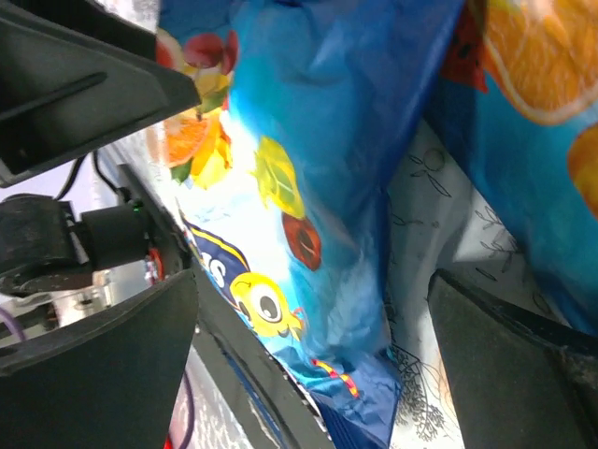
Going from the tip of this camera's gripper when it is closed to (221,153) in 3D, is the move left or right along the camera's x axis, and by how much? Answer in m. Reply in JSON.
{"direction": "left", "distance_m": 0.038}

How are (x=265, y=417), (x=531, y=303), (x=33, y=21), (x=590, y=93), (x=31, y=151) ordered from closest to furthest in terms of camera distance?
(x=590, y=93) → (x=531, y=303) → (x=33, y=21) → (x=31, y=151) → (x=265, y=417)

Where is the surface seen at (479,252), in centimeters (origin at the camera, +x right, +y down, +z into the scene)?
(6.0, 0.9, 13.1)

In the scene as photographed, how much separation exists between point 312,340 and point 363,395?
36 mm

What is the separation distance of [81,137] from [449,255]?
153 millimetres

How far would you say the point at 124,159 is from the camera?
1.638 ft

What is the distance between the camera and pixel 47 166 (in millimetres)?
168

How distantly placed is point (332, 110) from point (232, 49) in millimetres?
56

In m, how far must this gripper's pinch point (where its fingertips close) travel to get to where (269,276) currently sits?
0.029

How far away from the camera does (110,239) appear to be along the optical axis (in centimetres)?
40.5

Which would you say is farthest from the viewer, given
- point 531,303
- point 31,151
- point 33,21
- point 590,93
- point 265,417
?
point 265,417

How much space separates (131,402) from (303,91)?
9.6 cm

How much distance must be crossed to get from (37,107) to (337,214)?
0.127 m

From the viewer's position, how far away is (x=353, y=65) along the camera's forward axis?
0.111 m

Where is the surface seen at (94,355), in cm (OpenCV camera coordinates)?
(-4.1, 2.6, 8.1)

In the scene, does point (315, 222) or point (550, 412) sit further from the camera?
point (315, 222)

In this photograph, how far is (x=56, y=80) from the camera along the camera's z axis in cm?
16.0

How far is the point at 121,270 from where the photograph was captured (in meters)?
0.693

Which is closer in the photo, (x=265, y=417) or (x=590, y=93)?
(x=590, y=93)

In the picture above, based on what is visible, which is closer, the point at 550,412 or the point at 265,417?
the point at 550,412

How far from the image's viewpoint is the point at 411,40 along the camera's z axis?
100 mm

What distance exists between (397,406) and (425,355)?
3.7 centimetres

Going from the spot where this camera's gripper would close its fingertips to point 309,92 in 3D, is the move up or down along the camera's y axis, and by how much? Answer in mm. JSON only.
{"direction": "up", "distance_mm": 59}

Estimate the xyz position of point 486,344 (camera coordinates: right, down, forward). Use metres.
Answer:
(0.046, 0.030, 0.097)

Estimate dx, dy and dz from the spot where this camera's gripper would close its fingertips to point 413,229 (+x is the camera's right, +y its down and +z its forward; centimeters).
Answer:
(3.8, -1.8, 0.3)

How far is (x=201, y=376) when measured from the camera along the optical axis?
42.1cm

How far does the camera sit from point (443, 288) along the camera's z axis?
0.129m
